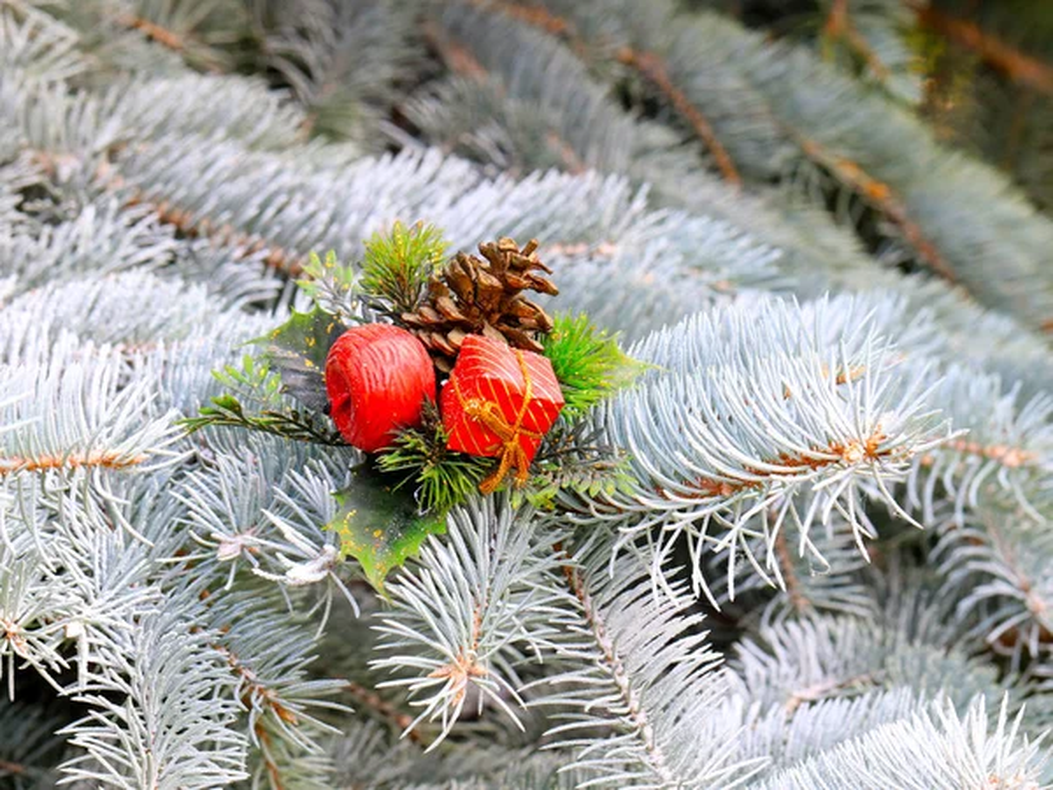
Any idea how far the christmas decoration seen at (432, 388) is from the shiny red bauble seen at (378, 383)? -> about 18 mm
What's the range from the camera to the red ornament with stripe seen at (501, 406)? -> about 355 mm
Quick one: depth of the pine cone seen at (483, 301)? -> about 380 mm
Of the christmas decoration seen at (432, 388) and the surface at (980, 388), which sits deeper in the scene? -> the surface at (980, 388)
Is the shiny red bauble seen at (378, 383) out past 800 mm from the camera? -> nope
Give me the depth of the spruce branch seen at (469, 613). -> about 355 mm
